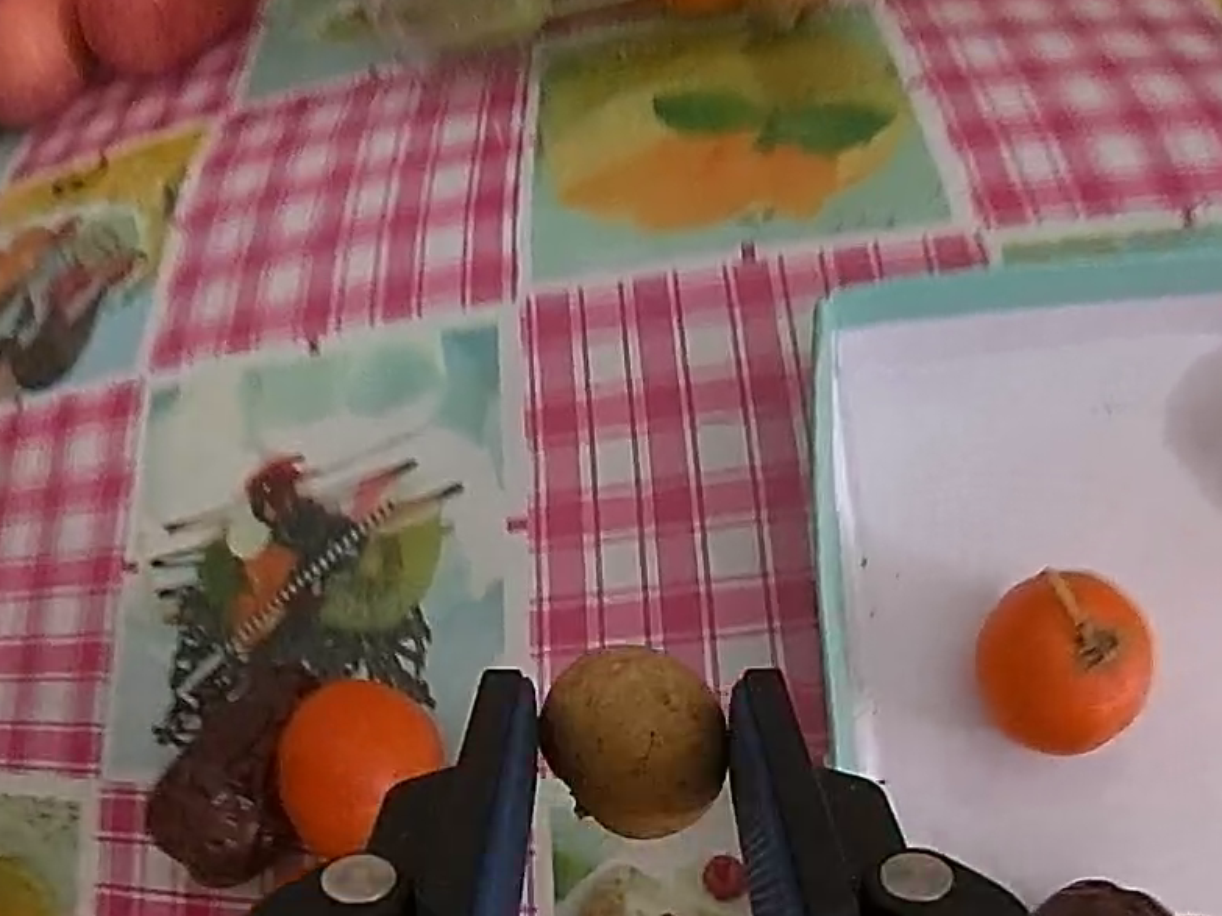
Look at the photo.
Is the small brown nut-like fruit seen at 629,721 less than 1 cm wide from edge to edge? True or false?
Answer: false
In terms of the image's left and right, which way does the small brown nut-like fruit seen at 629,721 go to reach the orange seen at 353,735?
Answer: left
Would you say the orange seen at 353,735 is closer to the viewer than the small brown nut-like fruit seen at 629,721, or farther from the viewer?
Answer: farther
